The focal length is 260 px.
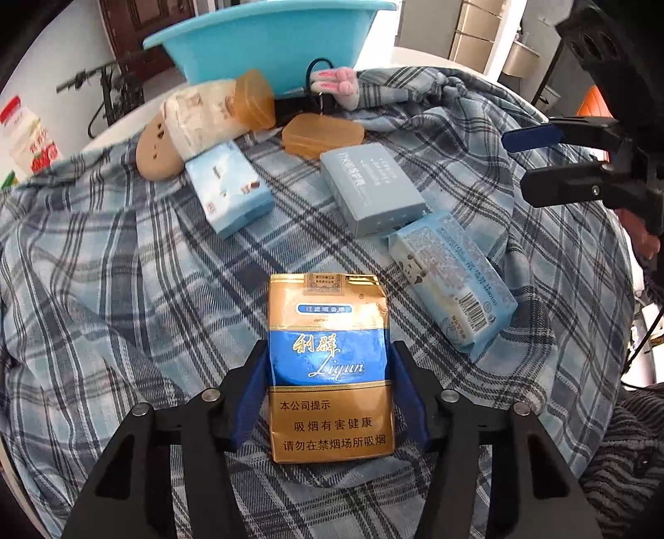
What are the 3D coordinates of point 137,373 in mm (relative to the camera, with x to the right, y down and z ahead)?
(-96, 46, 92)

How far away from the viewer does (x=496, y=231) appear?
14.2 centimetres

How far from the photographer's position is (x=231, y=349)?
122 millimetres

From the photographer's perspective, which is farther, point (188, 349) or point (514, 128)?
point (514, 128)

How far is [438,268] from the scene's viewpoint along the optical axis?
120 mm

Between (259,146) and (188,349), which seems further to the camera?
(259,146)

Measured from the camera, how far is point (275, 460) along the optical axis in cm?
8.5

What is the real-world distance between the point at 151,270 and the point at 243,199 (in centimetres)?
7.3

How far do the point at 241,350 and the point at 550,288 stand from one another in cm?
21.5

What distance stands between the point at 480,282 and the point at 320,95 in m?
0.189

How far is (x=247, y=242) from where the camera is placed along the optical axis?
0.491 feet

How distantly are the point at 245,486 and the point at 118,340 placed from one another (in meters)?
0.098

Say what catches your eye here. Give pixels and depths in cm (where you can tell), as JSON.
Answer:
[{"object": "blue basin", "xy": [265, 42]}, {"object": "plaid cloth", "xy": [124, 290], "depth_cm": 12.4}]

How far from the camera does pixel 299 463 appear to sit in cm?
8.6

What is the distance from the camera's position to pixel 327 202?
162mm

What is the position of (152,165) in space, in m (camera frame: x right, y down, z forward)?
(-0.155, -0.100, 0.164)

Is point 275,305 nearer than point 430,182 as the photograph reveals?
Yes

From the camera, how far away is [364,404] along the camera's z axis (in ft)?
0.313
